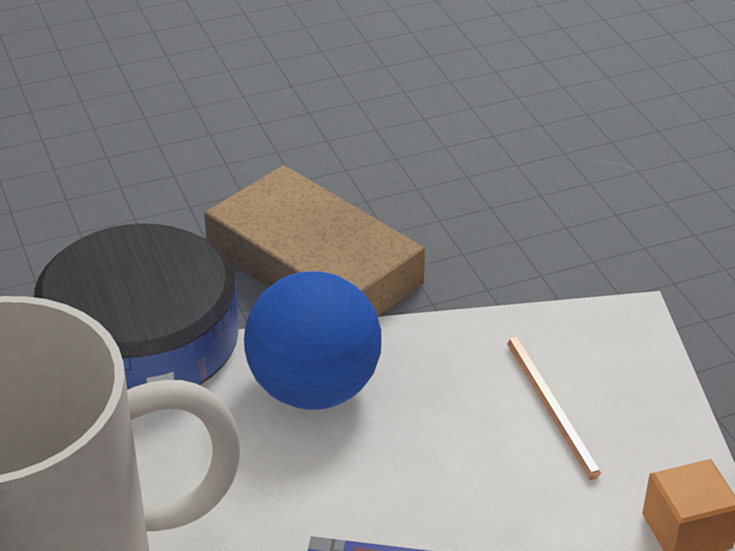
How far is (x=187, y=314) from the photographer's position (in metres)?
0.62

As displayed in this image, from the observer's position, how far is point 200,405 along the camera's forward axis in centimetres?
51.9

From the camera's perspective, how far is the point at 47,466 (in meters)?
0.47

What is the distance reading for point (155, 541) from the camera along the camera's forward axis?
579mm

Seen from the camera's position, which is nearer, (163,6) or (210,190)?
(210,190)

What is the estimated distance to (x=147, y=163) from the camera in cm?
76.5

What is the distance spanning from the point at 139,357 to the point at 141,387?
100 millimetres

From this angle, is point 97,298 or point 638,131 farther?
point 638,131

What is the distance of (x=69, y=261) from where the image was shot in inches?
25.60

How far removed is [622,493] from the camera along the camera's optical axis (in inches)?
23.55

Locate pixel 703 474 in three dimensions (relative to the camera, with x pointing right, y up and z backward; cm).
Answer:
(12.7, -7.5, -57.1)

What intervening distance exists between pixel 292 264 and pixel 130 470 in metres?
0.18

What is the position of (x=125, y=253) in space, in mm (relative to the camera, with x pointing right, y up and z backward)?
(-105, 9, -654)

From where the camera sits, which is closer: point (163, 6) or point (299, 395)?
point (299, 395)

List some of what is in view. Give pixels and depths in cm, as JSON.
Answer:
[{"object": "can", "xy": [151, 298], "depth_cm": 63.2}, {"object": "mug", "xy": [101, 467], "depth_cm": 48.9}]

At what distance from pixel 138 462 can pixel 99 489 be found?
0.12m

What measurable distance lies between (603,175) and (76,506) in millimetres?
366

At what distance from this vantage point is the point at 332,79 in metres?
0.82
